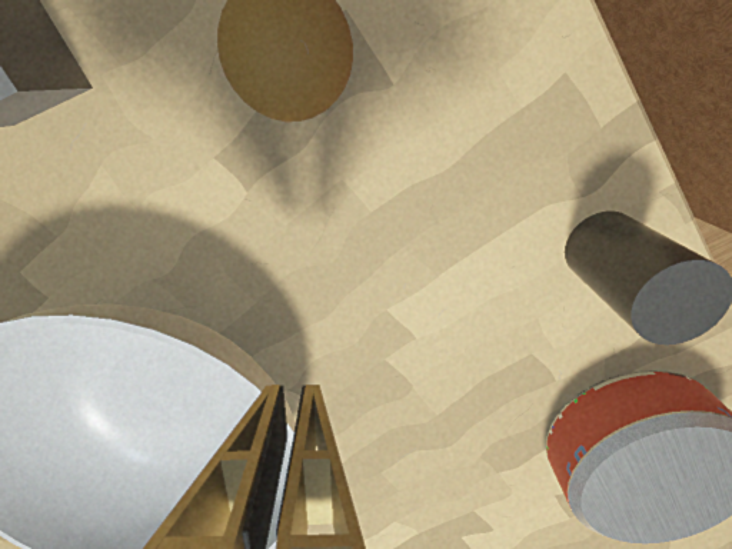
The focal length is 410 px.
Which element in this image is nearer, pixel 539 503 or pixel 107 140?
pixel 107 140

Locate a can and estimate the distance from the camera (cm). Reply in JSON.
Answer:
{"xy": [645, 456], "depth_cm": 17.6}

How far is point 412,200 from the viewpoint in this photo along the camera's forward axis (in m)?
0.165

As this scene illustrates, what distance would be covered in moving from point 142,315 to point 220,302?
0.148 feet

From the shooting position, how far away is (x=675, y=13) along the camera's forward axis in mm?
518

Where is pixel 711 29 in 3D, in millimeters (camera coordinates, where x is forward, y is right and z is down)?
(484, 404, -287)

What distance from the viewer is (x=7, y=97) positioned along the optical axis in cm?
11.8

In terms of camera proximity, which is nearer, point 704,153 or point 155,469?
point 155,469

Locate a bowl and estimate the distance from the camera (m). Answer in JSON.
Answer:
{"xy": [113, 422], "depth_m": 0.211}

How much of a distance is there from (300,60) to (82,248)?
0.425ft

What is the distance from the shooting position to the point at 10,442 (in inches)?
7.30

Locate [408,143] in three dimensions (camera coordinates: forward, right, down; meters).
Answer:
(0.155, 0.016, -0.049)

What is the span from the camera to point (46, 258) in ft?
0.579

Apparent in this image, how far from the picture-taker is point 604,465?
7.04 inches

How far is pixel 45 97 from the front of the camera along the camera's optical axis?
134 millimetres

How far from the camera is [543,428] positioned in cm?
21.7

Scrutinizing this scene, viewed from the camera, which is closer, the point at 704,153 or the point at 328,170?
the point at 328,170

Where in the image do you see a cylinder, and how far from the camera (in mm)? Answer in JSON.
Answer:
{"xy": [648, 278], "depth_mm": 125}

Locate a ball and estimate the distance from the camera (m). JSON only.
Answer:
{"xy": [286, 55], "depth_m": 0.108}

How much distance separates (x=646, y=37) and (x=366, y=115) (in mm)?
665
